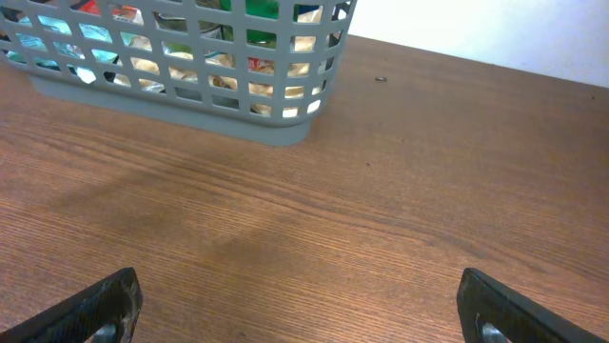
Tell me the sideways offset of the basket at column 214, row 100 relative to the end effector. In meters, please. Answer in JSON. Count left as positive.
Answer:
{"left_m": 0.090}
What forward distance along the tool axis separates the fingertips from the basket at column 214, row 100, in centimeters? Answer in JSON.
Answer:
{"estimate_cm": 24.1}
